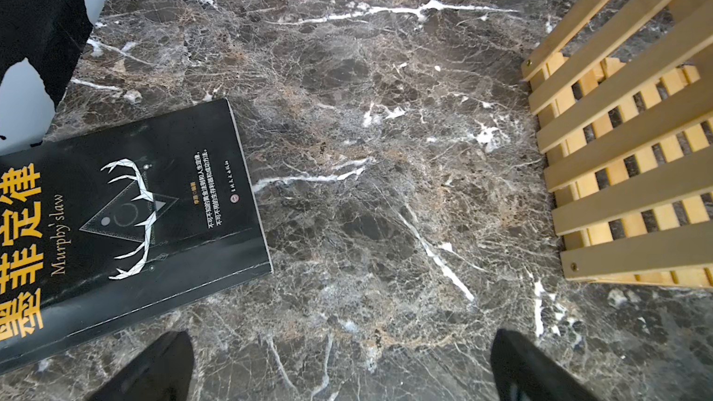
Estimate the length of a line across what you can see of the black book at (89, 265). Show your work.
Real size ≈ 14.7 cm
Edge pixels: (56, 142), (108, 333)
Apparent size = √((108 - 56)² + (333 - 142)²) = 198 px
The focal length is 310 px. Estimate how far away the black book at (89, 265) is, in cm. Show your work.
Depth = focal length × real size / apparent size = 310 × 14.7 / 198 = 23.0 cm
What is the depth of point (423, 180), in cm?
28.3
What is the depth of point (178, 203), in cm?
24.3
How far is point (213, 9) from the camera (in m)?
0.34
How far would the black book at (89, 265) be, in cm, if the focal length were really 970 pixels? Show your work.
Depth = focal length × real size / apparent size = 970 × 14.7 / 198 = 72.0 cm
